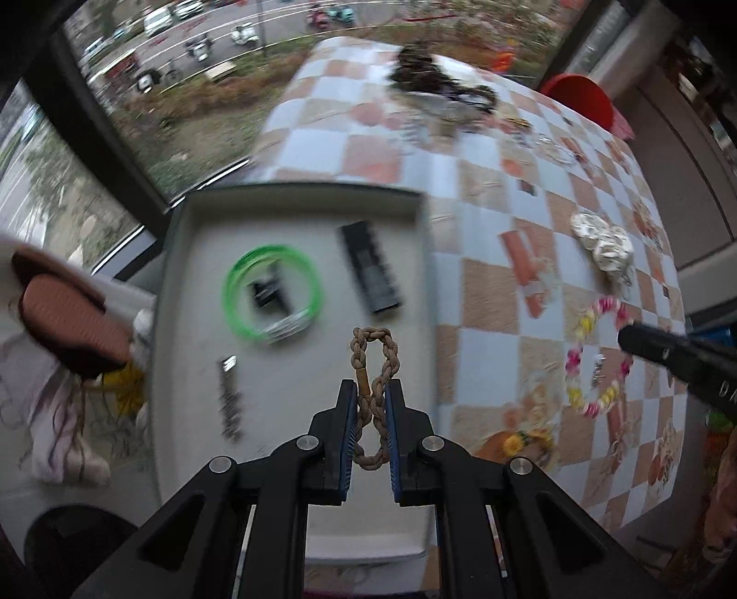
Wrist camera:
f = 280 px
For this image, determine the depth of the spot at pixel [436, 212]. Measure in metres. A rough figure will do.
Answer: 0.26
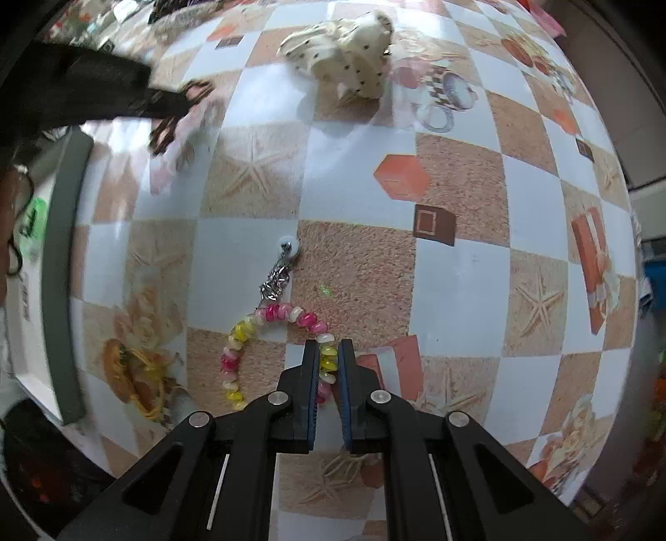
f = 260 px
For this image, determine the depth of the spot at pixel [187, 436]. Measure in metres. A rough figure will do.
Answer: 0.05
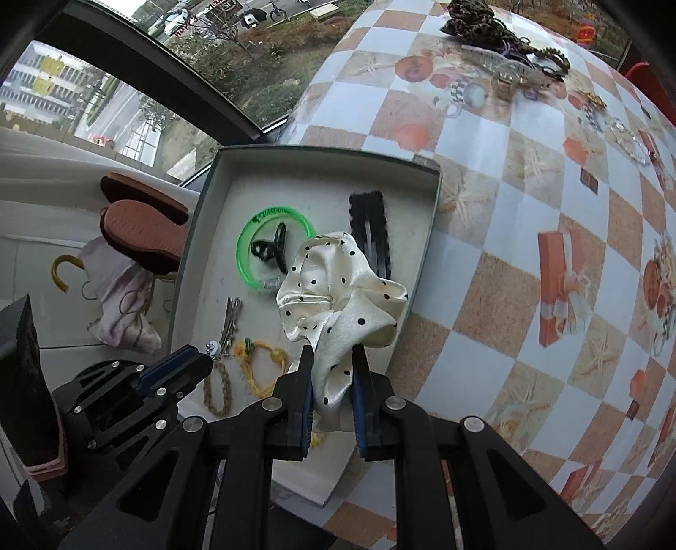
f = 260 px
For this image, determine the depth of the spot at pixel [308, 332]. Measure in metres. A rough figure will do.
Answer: 0.11
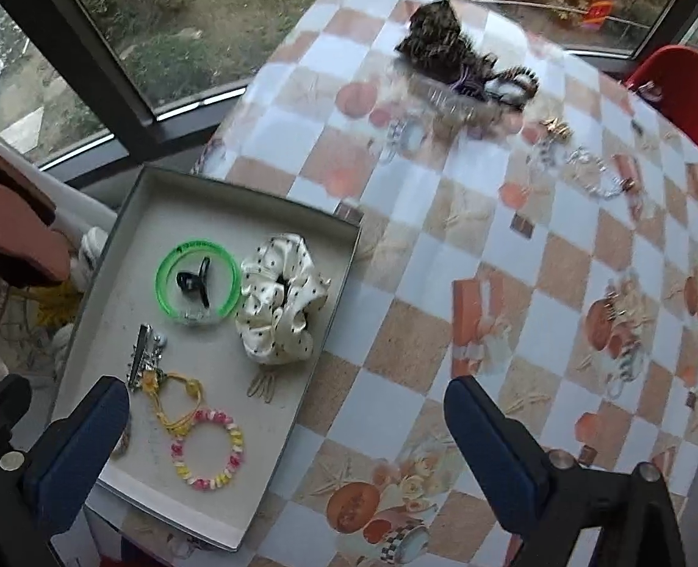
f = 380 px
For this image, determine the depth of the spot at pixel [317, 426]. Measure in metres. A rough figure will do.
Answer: 0.30
